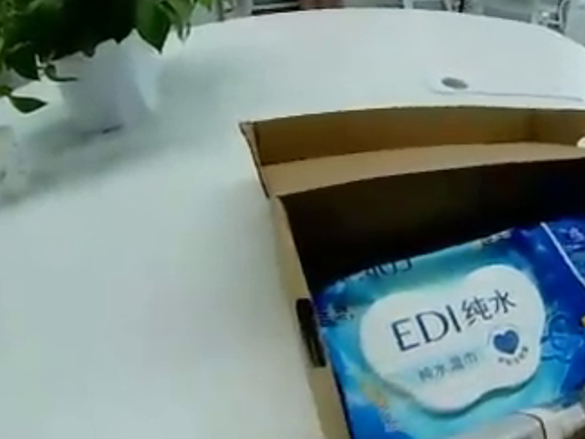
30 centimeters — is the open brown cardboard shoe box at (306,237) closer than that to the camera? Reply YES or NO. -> YES
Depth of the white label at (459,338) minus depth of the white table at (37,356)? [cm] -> -5.4 centimeters, approximately.
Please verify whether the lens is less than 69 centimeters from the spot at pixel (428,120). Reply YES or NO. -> YES
